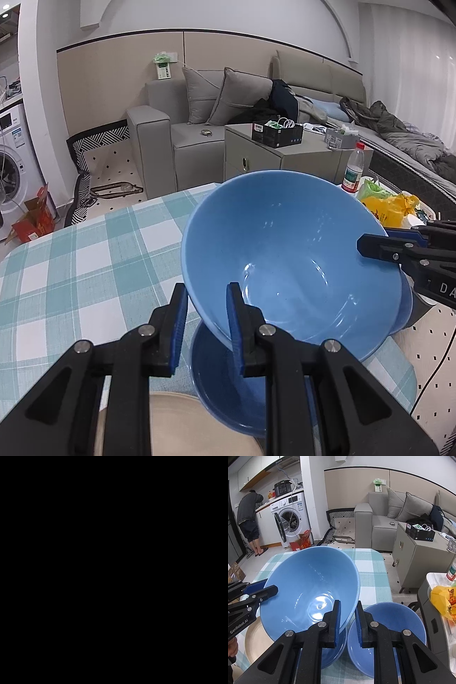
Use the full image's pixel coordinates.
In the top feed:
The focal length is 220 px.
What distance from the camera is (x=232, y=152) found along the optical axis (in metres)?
0.977

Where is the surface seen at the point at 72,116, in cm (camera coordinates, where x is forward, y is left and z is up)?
(120.9, 120.6, 91.2)

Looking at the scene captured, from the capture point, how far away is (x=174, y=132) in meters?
1.300

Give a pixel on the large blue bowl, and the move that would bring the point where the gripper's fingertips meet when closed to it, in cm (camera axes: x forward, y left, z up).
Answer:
[290, 260], offset (7.5, -7.4, 0.7)

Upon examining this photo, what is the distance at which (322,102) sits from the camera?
1.765 m

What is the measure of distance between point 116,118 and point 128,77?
375 millimetres

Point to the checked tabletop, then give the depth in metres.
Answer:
[76, 267], 0.336 metres

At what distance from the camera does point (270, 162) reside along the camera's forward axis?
2.465 feet

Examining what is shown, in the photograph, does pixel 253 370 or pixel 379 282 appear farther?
pixel 379 282

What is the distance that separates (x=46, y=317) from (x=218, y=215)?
0.347 metres

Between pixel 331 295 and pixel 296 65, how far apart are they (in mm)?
2377

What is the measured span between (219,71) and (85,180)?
1.411m

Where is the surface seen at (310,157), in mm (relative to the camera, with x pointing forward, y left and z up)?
(731, -308, 263)

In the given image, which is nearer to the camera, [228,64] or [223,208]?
[223,208]

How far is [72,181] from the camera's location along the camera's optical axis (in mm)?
1253

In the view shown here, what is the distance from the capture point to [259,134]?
738mm

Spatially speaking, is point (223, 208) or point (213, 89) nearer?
point (223, 208)

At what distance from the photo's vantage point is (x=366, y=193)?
66.4 cm

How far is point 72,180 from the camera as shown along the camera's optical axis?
4.176ft
